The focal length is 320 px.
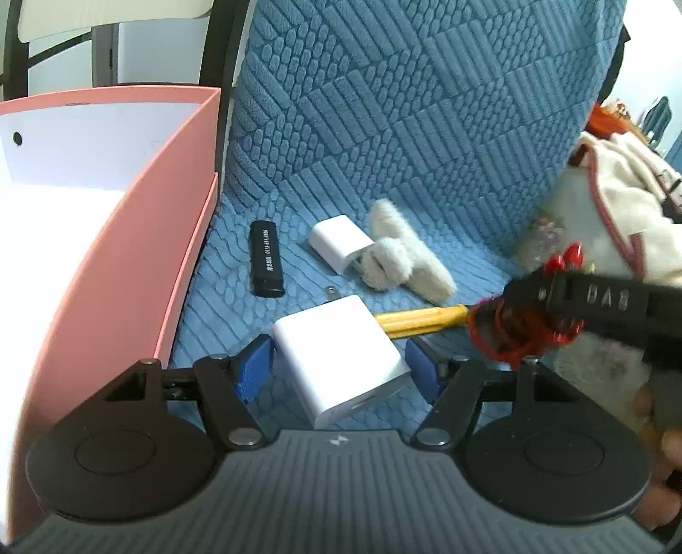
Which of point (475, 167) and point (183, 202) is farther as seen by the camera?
point (475, 167)

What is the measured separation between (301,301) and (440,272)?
12.0 centimetres

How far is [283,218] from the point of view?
29.1cm

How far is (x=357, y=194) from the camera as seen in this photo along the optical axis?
0.962 ft

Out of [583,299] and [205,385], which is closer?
[205,385]

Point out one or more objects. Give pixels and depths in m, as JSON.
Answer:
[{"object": "large white charger", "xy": [339, 353], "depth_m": 0.138}, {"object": "blue quilted chair seat", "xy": [238, 272], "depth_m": 0.248}, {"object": "figurine", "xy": [507, 330], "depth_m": 0.209}, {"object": "yellow screwdriver", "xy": [421, 320], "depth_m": 0.248}, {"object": "white fluffy toy", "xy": [401, 259], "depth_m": 0.242}, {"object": "pink box", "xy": [128, 256], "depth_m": 0.111}]

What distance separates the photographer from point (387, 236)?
25.6 centimetres

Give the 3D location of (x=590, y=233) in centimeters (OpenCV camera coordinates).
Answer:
(27.5, -4.7, 27.1)

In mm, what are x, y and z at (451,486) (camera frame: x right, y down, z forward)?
(20, 38, 46)

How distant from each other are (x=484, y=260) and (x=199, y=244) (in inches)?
12.11

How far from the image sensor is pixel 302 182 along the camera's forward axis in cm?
27.8

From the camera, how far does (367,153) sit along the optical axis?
269mm

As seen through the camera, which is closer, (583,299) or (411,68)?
(583,299)

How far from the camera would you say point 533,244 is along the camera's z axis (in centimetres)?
35.2

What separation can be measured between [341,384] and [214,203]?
21.0 centimetres

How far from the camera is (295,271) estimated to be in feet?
0.875

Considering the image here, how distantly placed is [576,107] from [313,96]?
27.1cm

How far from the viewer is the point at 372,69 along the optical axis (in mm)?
217
